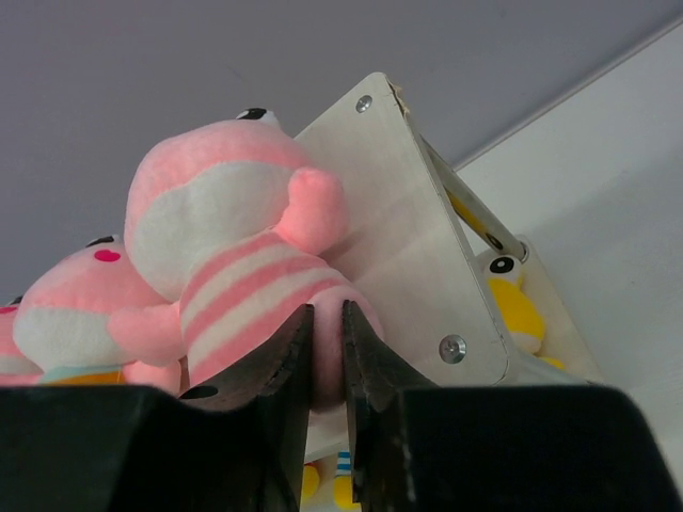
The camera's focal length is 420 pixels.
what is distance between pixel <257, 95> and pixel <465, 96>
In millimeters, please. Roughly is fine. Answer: 258
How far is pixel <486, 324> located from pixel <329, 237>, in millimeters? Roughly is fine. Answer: 76
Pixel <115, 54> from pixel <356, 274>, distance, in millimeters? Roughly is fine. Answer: 346
